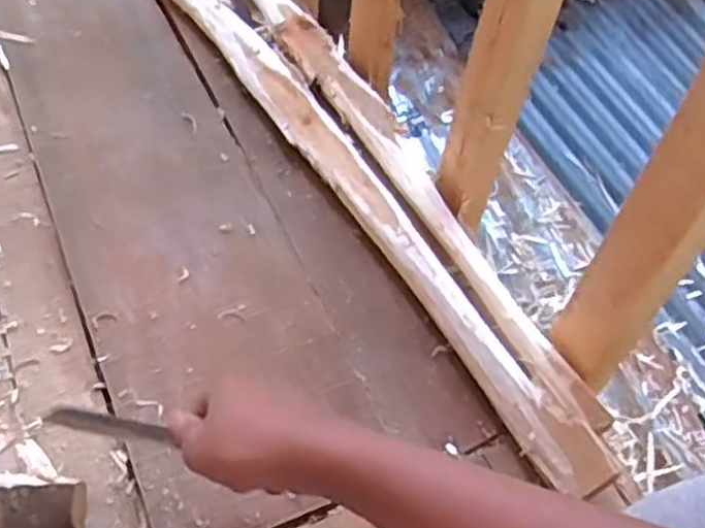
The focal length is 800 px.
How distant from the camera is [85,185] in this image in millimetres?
737

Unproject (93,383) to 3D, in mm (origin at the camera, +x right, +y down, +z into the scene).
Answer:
(-205, 94, 624)

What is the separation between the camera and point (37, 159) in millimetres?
757

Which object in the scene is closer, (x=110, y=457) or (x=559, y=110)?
(x=110, y=457)

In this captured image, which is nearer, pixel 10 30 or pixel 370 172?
pixel 370 172

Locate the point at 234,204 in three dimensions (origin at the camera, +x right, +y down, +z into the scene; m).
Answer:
(-0.110, -0.056, 0.741)

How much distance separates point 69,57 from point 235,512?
20.96 inches

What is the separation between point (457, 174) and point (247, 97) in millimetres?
245

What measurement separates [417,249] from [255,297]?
147mm

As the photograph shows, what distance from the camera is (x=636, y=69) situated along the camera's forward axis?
1.646m

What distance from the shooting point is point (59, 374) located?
0.625 meters

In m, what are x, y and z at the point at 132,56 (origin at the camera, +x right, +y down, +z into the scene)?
(-0.236, -0.223, 0.838)

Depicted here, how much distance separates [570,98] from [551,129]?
117 mm

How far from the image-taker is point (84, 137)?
771 millimetres

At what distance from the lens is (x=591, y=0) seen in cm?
166.4

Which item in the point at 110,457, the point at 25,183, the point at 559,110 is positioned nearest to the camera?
the point at 110,457

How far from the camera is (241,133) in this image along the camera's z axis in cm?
79.6

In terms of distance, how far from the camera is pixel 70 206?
725mm

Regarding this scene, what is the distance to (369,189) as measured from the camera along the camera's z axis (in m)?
0.734

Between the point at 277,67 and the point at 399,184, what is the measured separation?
196mm

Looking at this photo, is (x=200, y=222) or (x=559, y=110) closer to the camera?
(x=200, y=222)

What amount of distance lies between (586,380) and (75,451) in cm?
40.2

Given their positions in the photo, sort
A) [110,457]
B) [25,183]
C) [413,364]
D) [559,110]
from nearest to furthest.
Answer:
[110,457], [413,364], [25,183], [559,110]
